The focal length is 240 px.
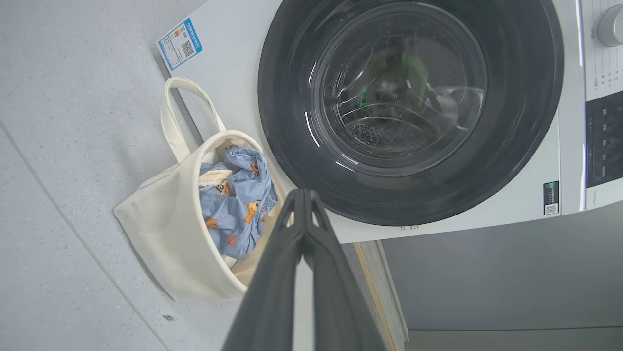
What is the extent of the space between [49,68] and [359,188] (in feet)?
1.99

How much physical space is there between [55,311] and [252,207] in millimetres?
325

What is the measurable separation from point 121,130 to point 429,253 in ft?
6.01

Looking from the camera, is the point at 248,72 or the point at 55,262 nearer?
the point at 55,262

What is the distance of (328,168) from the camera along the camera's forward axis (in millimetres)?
504

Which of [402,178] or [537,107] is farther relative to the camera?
[402,178]

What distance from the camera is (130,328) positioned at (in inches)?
16.22

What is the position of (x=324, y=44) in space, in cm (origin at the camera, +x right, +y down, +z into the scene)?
(2.6, -24.2, 45.7)

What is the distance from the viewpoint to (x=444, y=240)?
5.214ft

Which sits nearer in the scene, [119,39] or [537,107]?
[537,107]

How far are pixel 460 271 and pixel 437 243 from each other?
28.0 cm

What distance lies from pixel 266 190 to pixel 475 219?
42.6cm

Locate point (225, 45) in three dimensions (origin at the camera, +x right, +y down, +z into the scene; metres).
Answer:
(-0.181, -0.268, 0.506)

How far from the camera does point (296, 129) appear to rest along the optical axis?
0.49m

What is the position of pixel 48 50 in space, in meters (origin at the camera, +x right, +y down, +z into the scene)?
(-0.461, -0.213, 0.391)

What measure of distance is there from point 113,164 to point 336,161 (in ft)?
1.43

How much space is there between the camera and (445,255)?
164.5 centimetres

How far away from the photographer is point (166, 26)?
64.5 cm

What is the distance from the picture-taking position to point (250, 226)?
0.46 metres

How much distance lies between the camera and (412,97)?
455 millimetres

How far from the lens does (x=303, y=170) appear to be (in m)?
0.51
